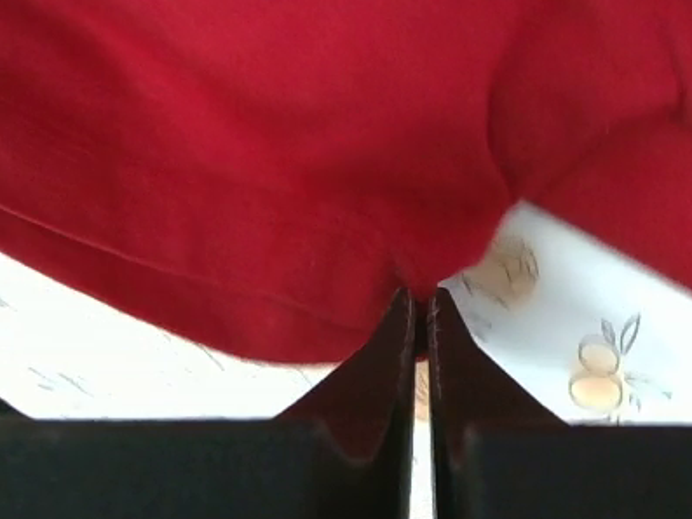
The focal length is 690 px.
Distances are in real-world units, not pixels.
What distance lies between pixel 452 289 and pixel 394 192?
1.13 inches

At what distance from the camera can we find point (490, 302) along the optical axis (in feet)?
0.542

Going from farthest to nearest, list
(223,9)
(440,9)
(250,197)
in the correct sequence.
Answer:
(250,197) → (223,9) → (440,9)

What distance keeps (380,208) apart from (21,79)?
0.104 meters

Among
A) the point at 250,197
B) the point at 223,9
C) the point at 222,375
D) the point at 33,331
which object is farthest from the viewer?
the point at 33,331

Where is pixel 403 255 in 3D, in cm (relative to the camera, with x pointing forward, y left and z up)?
(16.3, -1.4, 0.1)

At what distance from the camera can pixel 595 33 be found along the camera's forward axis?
12.1cm

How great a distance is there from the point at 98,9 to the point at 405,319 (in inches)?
4.51

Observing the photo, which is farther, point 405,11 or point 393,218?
point 393,218

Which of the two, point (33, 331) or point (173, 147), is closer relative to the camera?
point (173, 147)

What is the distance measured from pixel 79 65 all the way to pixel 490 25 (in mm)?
112

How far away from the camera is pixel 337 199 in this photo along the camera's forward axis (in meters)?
0.169

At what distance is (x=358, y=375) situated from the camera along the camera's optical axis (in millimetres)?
97

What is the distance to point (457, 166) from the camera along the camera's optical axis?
14.7 cm

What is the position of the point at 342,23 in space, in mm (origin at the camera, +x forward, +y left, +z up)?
(144, 1, 50)

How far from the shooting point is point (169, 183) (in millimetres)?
189

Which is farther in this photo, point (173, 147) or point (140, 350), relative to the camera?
point (140, 350)

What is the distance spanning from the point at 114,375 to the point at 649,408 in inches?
6.63

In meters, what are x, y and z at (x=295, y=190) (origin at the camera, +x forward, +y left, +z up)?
(0.174, 0.012, 0.017)

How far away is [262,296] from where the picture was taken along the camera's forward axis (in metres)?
0.187

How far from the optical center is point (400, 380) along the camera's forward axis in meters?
0.096

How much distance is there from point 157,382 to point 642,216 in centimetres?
16.1

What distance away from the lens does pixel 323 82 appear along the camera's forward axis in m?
0.152
